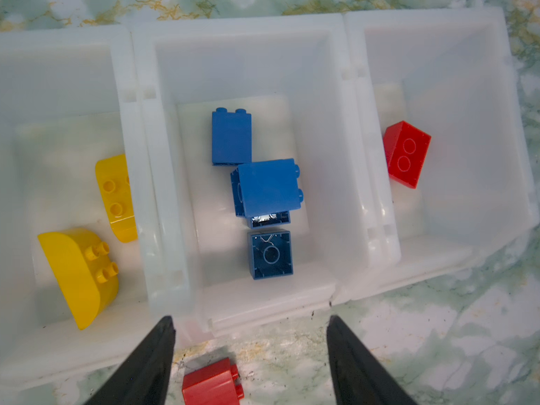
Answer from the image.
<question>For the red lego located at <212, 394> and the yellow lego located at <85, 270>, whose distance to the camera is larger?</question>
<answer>red lego</answer>
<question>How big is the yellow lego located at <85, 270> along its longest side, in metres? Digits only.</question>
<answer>0.055</answer>
